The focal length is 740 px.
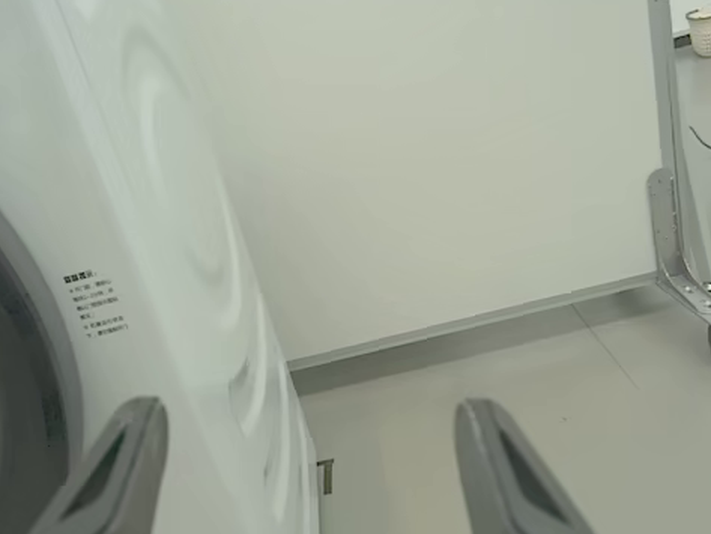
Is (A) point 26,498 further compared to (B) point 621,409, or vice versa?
(B) point 621,409

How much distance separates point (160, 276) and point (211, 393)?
0.097 meters

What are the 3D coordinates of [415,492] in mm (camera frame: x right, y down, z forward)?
(74, 273, 884)

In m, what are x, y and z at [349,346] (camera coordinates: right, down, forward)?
(-0.011, 0.119, 1.124)

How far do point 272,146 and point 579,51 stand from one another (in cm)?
38.6

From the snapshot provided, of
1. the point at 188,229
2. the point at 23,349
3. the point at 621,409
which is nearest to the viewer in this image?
the point at 23,349

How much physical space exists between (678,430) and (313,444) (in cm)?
46.7

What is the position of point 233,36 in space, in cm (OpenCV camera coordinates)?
(-15.1, -27.5, 95.4)

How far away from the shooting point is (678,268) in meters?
1.108

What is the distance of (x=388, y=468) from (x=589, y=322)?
43.1cm

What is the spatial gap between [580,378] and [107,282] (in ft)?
2.478

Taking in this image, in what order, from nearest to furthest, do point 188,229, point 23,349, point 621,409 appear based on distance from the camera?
point 23,349 → point 188,229 → point 621,409

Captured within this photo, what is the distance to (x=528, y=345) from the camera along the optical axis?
116.9 cm

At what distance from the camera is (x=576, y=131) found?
3.325 feet

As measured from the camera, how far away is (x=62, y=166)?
17.00 inches

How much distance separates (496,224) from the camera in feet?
3.486

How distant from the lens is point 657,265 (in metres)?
1.103

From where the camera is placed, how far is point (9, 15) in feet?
1.347

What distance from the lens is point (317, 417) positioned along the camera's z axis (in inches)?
44.35

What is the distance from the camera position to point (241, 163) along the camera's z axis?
1.009 meters

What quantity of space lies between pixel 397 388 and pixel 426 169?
1.094 ft

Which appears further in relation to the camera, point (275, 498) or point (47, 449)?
point (275, 498)

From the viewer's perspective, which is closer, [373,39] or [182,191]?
[182,191]
